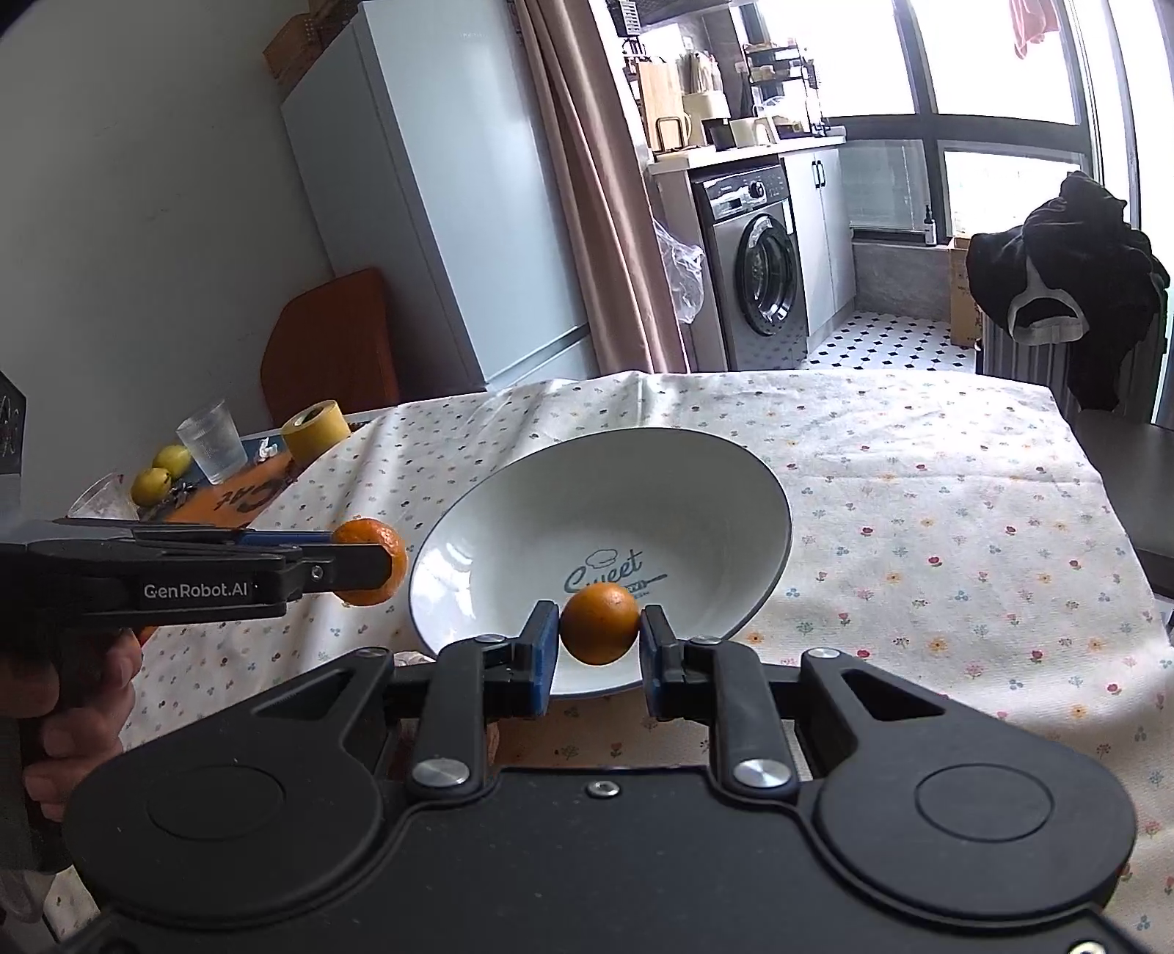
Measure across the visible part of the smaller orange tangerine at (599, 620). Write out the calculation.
Real size ~ 2.2 cm
Endpoints: (596, 665), (603, 582)
Apparent size = sqrt((603 - 596)**2 + (665 - 582)**2) = 83 px
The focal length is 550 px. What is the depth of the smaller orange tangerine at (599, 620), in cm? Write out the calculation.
Distance from the camera = focal length * real size / apparent size = 550 * 2.2 / 83 = 14.6 cm
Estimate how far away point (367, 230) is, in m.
1.07
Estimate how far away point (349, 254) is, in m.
1.17
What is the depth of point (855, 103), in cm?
199.1
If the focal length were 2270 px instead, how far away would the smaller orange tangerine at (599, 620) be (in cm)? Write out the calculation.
Distance from the camera = focal length * real size / apparent size = 2270 * 2.2 / 83 = 60.2 cm
